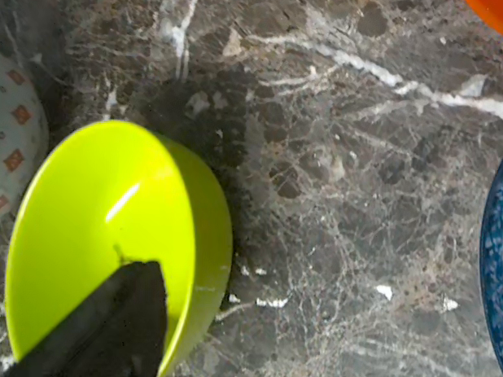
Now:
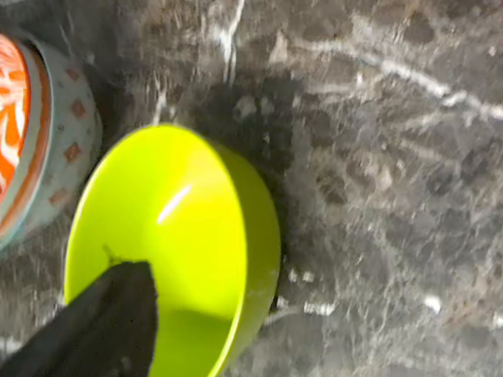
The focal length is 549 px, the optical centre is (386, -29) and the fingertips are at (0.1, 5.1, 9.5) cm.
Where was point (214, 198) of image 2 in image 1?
[163, 195]
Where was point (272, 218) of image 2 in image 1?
[224, 213]
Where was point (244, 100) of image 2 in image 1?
[197, 96]
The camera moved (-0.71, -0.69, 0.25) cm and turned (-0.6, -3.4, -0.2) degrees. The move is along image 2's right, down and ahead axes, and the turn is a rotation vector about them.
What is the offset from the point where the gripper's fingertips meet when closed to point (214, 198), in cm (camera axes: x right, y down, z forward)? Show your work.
Same point in image 1: (163, 195)
Lens distortion: small
Without the rotation = (163, 195) rotated by (0.6, 3.4, 0.2) degrees = (200, 183)
Parallax in y = 183 - 198 = -15 px
Pixels from centre = 183 - (-29) = 212 px
Depth = (focal length * move down - pixels from centre * move ahead) / parallax = (549 * (-0.69) - 212 * 0.25) / (-15) = (-378.81 - 53) / (-15) = -431.81 / (-15) = 28.8 cm
Right of the camera: about -9.0 cm
Down from the camera: about 11.1 cm
From the fingertips = (right, down, depth) - fingertips = (-9.0, 11.1, 28.8) - (0.1, 5.1, 9.5) = (-9.1, 6.0, 19.3) cm
Is that point where the fingertips would close? no
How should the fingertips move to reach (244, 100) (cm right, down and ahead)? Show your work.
Same point in image 1: (197, 96)
Lens distortion: small
Without the rotation = (197, 96) rotated by (0.6, 3.4, 0.2) degrees = (233, 87)
Parallax in y = 87 - 100 = -13 px
Pixels from centre = 87 - (-29) = 116 px
Depth = (focal length * move down - pixels from centre * move ahead) / parallax = (549 * (-0.69) - 116 * 0.25) / (-13) = (-378.81 - 29) / (-13) = -407.81 / (-13) = 31.4 cm
Right of the camera: about -8.1 cm
Down from the camera: about 6.9 cm
From the fingertips = (right, down, depth) - fingertips = (-8.1, 6.9, 31.4) - (0.1, 5.1, 9.5) = (-8.2, 1.8, 21.9) cm
Is that point where the fingertips would close? no
